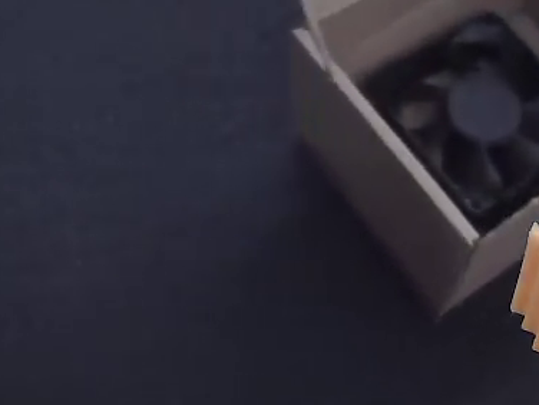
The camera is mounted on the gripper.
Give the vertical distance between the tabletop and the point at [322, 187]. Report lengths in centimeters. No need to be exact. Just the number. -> 0
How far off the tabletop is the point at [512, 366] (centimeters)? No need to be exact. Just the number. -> 0
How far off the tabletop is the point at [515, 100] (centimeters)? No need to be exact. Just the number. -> 3
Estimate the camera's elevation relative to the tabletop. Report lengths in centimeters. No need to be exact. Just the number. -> 36
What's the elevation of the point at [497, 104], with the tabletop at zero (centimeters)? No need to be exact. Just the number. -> 3
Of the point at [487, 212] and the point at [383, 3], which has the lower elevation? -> point at [487, 212]
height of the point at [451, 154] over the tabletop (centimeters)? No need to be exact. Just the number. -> 2
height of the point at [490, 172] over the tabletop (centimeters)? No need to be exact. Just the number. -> 3
